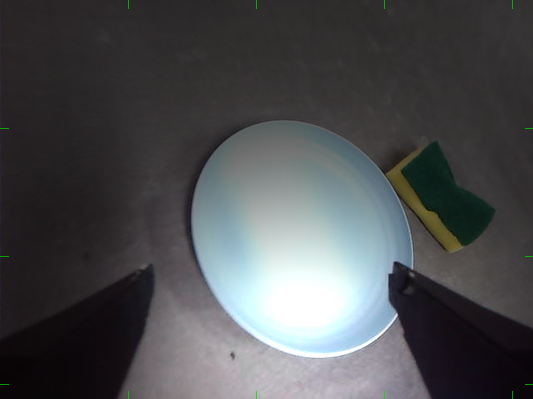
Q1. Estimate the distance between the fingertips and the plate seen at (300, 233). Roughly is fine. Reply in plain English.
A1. The plate seen at (300, 233) sits 20 cm from the gripper's fingertips.

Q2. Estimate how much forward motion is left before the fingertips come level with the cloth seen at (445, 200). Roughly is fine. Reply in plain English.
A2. Projected onto the approach axis, the distance from the fingertips to the cloth seen at (445, 200) comes to 24 cm.

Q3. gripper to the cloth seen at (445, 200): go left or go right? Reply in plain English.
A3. The lateral correction needed for the cloth seen at (445, 200) is to the right.

